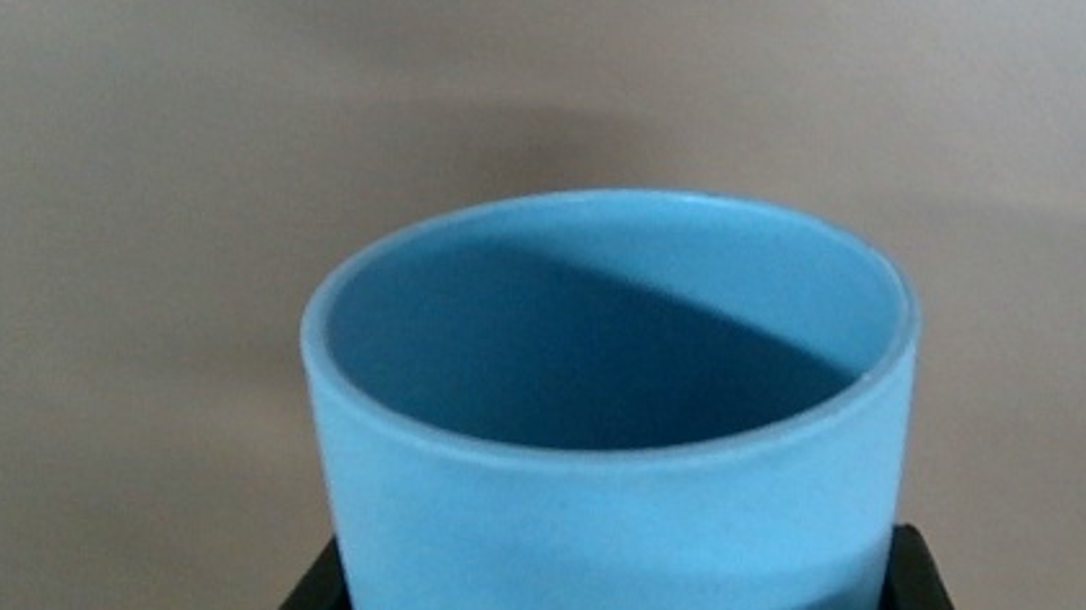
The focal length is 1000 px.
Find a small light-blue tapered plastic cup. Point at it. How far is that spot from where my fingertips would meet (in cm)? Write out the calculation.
Where the fingertips would meet: pixel (628, 559), depth ≈ 16.4 cm
Small light-blue tapered plastic cup: pixel (611, 412), depth ≈ 17.0 cm
Forward = object depth - fingertip depth = 17.0 - 16.4 = 0.6 cm
Right of the fingertips ≈ -0.3 cm
Down from the fingertips ≈ -2.3 cm
Straight-line distance = √(forward² + right² + down²) = √(0.6² + (-0.3)² + (-2.3)²) = 2.4 cm
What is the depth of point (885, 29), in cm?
22.3
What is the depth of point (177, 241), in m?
0.246
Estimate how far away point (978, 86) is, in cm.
22.5
